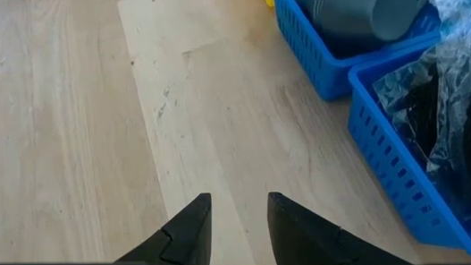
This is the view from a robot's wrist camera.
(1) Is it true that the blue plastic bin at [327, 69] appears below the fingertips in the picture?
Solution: No.
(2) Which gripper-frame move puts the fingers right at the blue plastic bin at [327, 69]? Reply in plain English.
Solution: 6.3 cm to the right, 4.2 cm up and 9.3 cm forward.
